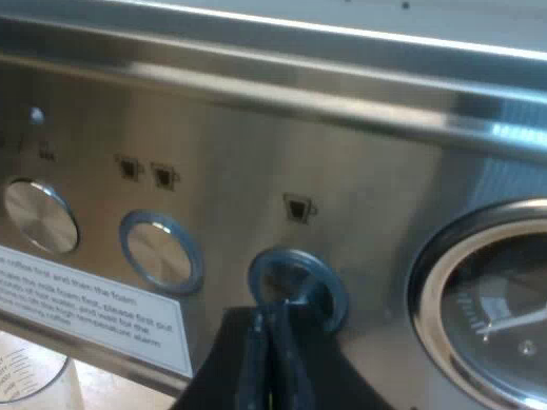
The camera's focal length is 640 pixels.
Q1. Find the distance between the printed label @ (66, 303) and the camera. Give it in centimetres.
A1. 15.7 centimetres

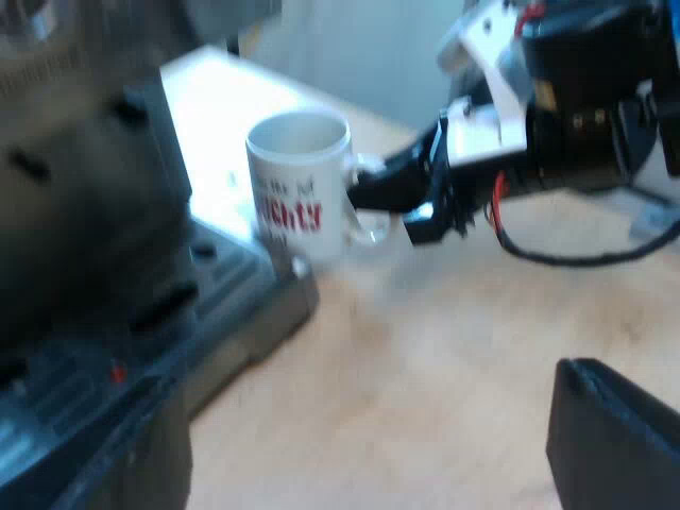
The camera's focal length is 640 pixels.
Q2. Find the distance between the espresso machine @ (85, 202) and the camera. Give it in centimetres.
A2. 43.6 centimetres

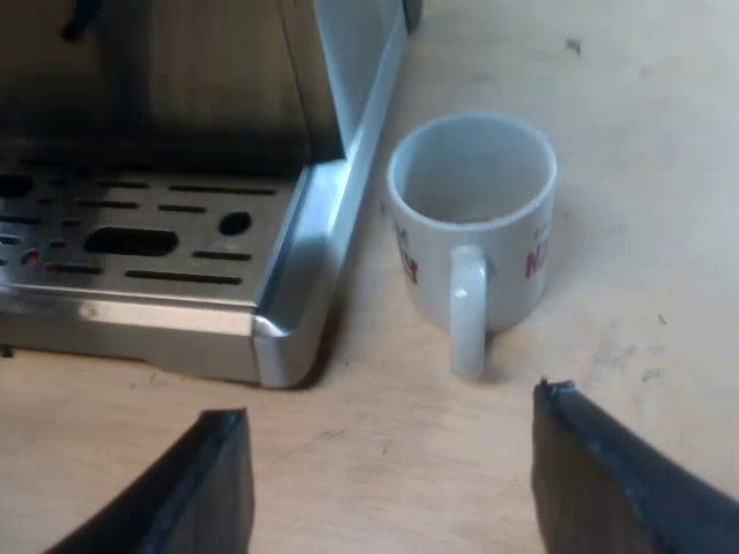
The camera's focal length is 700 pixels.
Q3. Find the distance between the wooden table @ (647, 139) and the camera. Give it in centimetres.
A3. 47.3 centimetres

